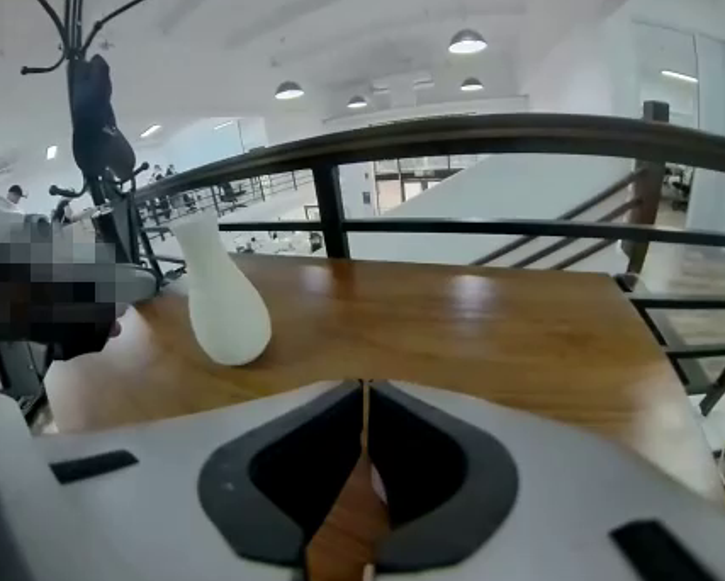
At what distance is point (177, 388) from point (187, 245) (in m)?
0.194

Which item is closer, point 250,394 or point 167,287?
point 250,394

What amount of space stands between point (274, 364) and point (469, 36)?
3.977 m

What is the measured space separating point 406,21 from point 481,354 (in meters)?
5.388

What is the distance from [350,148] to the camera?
0.524 m

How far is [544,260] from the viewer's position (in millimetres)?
1706

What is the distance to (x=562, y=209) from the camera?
1.514m

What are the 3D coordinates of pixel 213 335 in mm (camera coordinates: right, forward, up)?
(-188, 298, -61)

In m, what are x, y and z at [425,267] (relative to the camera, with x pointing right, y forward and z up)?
(0.129, 0.513, 0.046)

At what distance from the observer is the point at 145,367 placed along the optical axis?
32.6cm

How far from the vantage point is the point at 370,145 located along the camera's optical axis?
502mm

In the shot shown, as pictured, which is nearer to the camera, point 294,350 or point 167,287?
point 294,350

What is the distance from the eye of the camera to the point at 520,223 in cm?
49.7

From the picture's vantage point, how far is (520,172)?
1.548 meters

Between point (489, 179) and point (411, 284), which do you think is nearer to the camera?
point (411, 284)

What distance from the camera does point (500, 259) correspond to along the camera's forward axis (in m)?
1.851

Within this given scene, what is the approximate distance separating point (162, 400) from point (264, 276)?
352mm

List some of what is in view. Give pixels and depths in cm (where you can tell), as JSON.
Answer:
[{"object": "pot", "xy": [228, 298], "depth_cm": 29.1}, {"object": "coat stand", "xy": [84, 51]}]
